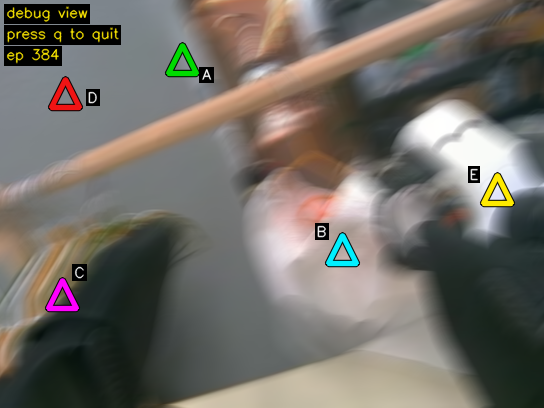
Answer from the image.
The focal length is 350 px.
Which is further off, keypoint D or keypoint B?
Keypoint D.

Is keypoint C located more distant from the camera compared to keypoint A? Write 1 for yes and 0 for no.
0

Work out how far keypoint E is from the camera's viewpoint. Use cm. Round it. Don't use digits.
Nineteen centimetres.

